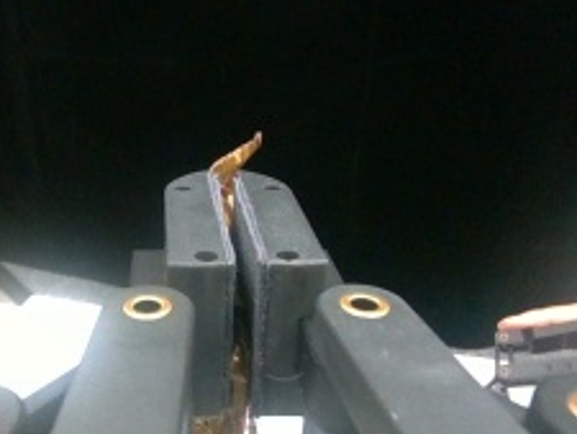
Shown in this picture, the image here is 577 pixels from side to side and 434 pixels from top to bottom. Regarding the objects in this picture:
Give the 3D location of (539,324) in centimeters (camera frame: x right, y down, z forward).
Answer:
(14.8, 6.5, 36.3)

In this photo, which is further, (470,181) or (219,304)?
(470,181)

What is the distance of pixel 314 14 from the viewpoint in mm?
1089

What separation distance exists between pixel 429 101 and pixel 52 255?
980mm

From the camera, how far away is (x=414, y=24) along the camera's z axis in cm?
108.2

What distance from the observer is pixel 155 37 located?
1.138m

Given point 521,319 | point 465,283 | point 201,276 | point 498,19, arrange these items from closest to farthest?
point 201,276 < point 521,319 < point 498,19 < point 465,283

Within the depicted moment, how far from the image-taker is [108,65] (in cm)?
117.4

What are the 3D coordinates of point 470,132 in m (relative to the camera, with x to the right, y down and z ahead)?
(0.340, -0.161, 1.152)

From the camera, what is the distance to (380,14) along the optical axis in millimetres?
1080

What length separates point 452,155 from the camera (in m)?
1.174

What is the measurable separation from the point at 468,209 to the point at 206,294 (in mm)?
1189

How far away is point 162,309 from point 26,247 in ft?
4.909

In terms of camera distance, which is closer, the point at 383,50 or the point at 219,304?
the point at 219,304

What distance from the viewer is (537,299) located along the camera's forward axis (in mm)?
1275

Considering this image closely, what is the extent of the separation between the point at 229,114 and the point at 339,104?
0.740ft

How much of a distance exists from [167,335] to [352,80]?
1105mm

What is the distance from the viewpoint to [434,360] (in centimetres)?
6.8

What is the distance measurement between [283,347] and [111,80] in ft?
3.959

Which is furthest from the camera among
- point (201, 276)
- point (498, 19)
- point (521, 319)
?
point (498, 19)

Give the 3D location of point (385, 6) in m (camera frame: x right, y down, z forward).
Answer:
(0.171, -0.382, 1.074)

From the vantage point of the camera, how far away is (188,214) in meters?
0.098

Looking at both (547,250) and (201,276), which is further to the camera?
(547,250)
